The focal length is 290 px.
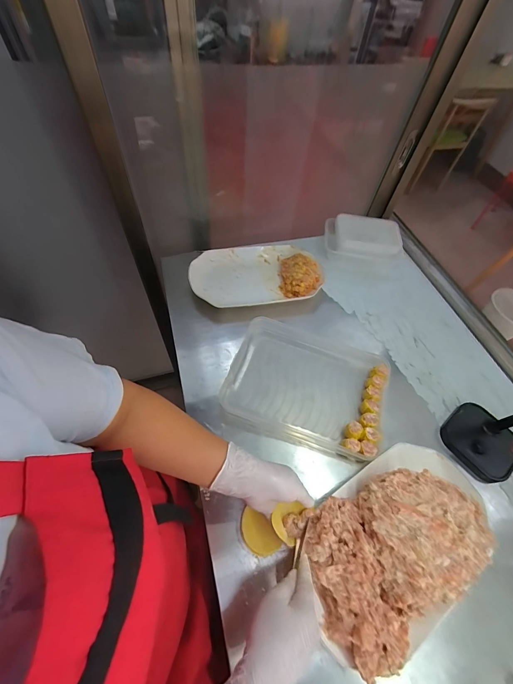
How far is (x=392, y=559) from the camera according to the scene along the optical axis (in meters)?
0.391

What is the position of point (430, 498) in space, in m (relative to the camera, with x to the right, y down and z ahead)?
(0.261, 0.234, 0.433)

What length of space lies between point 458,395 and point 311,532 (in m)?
0.427

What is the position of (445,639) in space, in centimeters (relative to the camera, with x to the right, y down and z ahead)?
(26.5, 41.8, 40.6)

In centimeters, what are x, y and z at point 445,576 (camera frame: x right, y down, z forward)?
(25.4, 31.5, 38.9)

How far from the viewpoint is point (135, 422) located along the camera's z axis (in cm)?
32.8

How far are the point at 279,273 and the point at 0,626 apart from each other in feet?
2.327

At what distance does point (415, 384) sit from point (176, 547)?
53.8 centimetres

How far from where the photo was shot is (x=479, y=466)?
0.529 metres

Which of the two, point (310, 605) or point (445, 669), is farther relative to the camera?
point (445, 669)

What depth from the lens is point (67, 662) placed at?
0.443 ft

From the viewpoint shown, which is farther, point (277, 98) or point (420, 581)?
point (277, 98)

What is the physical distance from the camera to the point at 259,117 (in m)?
0.710

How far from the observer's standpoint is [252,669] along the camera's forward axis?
0.272 meters

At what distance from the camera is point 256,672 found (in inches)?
10.61

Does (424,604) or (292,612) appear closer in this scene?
(292,612)

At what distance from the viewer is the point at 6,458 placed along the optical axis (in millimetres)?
163

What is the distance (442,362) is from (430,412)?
13.6cm

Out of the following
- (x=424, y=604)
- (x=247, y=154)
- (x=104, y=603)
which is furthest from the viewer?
(x=247, y=154)

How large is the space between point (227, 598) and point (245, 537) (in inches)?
7.30

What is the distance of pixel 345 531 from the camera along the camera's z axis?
0.417m

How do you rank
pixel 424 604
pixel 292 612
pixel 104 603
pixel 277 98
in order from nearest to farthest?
pixel 104 603, pixel 292 612, pixel 424 604, pixel 277 98

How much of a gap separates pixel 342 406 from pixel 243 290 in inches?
13.70
